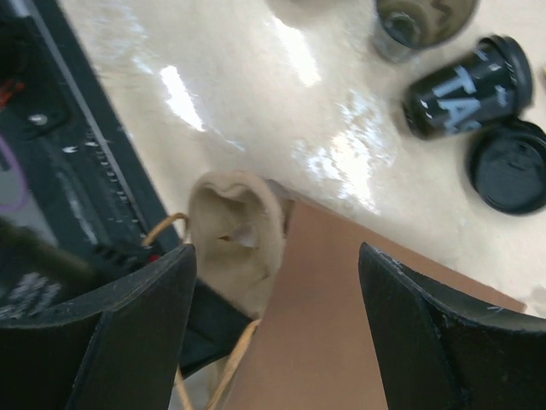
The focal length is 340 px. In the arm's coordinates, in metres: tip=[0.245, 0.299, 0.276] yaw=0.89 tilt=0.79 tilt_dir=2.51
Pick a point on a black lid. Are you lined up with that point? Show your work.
Black lid: at (507, 46)
Where the gripper would land if it went straight down: (290, 205)
Gap right in the picture: about 0.198 m
Gap up in the picture: about 0.151 m
Picture right, in the arm's axes = (cos(yaw), sin(yaw)) = (cos(0.89), sin(0.89)) = (0.629, 0.777)
Picture up, in the arm's axes = (-sin(yaw), cos(yaw)) = (-0.777, 0.629)
Move = gap right * picture right + gap up * picture up = 0.198 * (0.629, 0.777) + 0.151 * (-0.777, 0.629) = (0.007, 0.249) m
New position = tip + move = (0.245, 0.299) + (0.007, 0.249) = (0.252, 0.548) m
Distance to move = sqrt(0.007^2 + 0.249^2) = 0.249 m
Lined up (within 0.02 m)? 0.249 >= 0.02, so no
